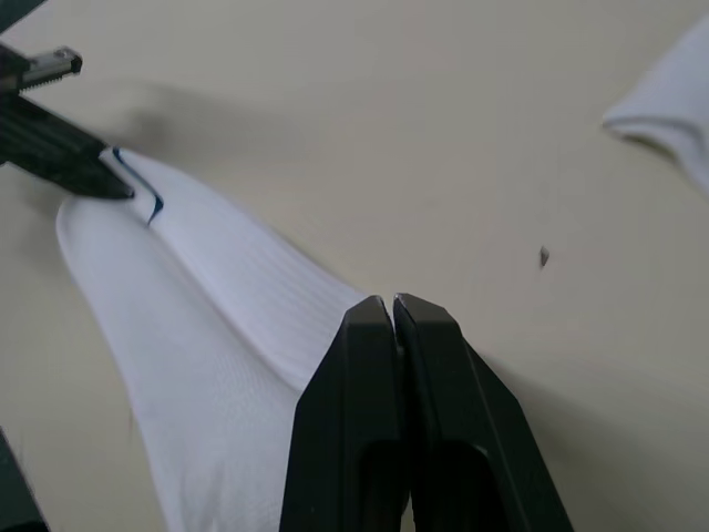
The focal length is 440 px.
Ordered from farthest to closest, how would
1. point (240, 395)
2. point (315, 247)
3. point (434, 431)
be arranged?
point (315, 247) → point (240, 395) → point (434, 431)

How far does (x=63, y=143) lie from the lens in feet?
0.691

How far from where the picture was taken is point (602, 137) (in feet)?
0.563

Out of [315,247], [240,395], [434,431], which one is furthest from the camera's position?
[315,247]

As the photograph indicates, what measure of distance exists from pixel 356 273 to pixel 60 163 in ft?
0.517

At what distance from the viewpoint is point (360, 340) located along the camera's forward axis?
72 mm

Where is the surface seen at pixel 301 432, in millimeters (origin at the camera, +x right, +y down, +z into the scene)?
(-7, 24, 62)

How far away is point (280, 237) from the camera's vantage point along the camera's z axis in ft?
0.583

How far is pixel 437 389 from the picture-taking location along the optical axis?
0.064 metres

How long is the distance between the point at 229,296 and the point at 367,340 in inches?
4.03

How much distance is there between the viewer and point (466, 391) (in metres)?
0.064

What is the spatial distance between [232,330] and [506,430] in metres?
0.111

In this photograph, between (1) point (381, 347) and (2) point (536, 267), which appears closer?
(1) point (381, 347)

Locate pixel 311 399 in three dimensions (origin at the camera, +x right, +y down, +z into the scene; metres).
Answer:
(-0.006, 0.021, 0.067)

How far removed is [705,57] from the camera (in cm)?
17.8

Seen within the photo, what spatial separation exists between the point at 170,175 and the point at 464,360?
20.6 centimetres

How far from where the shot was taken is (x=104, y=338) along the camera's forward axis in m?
0.178

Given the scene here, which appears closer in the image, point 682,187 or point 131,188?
point 682,187

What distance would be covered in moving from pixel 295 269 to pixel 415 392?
0.329 feet

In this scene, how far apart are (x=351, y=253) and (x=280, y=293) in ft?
0.110

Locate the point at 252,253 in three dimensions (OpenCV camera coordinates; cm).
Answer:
(-4.0, -0.4, 17.3)

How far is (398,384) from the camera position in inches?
2.56

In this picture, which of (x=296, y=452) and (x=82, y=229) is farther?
(x=82, y=229)
